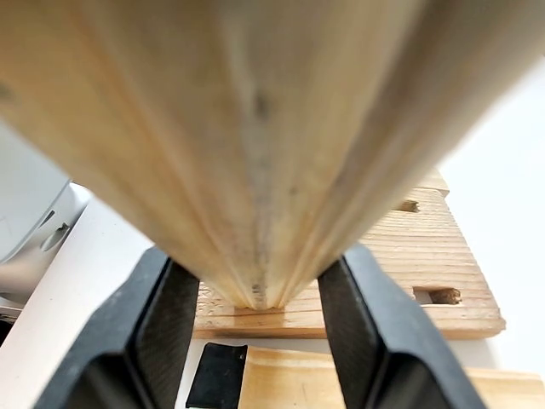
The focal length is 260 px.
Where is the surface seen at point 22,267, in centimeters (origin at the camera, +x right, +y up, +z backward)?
(-17.2, -3.4, -18.0)

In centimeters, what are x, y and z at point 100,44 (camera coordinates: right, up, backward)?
(-2.1, 2.2, -3.2)

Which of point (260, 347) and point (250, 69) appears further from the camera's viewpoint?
point (260, 347)

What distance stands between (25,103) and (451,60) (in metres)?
0.059

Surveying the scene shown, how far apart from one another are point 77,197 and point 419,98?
0.849ft

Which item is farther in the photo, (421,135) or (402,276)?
(402,276)

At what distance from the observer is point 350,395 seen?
6.6 cm

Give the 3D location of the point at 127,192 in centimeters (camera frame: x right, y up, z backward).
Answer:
(-2.7, 0.5, -4.9)

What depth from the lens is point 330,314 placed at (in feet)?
0.247

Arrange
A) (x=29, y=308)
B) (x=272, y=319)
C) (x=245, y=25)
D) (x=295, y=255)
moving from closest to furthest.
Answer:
(x=245, y=25)
(x=295, y=255)
(x=272, y=319)
(x=29, y=308)

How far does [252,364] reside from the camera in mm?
124

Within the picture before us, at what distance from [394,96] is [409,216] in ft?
0.466

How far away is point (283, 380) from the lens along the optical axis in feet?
0.396

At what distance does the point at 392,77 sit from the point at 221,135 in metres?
0.025

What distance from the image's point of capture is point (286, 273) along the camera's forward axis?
0.235ft

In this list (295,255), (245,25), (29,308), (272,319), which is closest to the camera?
(245,25)

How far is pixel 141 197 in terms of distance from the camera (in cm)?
5.0

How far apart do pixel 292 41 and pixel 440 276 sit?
0.148 m

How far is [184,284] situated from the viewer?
2.97 inches

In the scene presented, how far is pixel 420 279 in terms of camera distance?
0.136 meters

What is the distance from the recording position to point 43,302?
0.176 metres

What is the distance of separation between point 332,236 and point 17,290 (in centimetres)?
23.6

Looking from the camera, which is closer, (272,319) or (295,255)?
(295,255)
